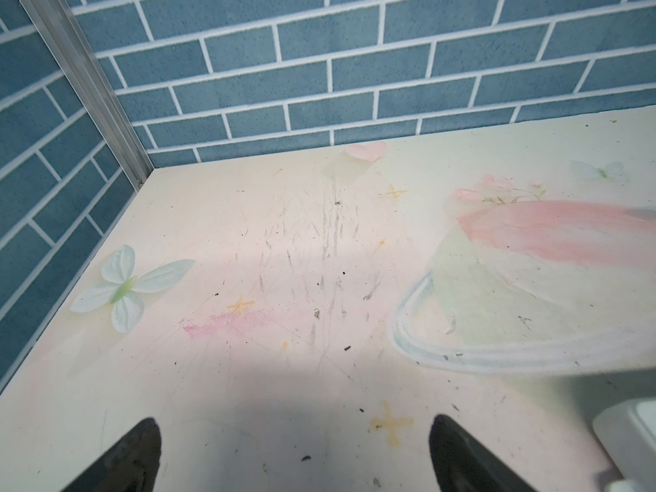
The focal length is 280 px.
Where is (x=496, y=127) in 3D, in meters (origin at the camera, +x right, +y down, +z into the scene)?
(0.221, -0.146, 0.411)

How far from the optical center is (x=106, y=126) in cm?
35.5

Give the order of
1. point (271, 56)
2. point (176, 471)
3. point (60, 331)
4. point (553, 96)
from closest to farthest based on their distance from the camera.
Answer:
point (176, 471), point (60, 331), point (271, 56), point (553, 96)

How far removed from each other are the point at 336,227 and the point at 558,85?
0.350m

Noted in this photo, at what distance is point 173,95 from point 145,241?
0.191 meters

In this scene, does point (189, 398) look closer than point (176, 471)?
No

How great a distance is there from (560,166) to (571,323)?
19.8cm

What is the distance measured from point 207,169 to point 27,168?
0.660 ft

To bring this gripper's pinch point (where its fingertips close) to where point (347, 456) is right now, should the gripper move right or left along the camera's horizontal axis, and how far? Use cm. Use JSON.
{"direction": "right", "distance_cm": 2.2}

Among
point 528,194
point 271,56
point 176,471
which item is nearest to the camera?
point 176,471

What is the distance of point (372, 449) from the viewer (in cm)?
15.3

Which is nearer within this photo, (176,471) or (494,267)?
(176,471)

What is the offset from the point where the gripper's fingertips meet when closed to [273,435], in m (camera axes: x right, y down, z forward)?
(-0.021, 0.051, 0.066)

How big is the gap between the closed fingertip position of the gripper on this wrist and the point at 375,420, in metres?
0.092

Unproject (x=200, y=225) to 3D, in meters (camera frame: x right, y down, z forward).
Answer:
(-0.150, -0.022, 0.308)

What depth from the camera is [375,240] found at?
26.9 centimetres

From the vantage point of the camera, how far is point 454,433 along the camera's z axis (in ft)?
0.271

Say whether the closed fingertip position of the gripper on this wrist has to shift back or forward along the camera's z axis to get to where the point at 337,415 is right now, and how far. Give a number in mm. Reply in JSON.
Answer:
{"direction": "forward", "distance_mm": 74}

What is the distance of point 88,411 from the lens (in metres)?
0.169

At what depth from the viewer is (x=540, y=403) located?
169mm

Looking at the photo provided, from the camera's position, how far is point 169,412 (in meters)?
0.167

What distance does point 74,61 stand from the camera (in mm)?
303

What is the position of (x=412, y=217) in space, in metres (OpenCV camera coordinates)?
(0.081, -0.024, 0.288)

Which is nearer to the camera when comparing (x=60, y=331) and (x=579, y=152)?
(x=60, y=331)

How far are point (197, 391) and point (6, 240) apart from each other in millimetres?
265

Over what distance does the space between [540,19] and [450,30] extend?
9.4cm

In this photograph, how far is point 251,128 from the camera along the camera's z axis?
39.2cm
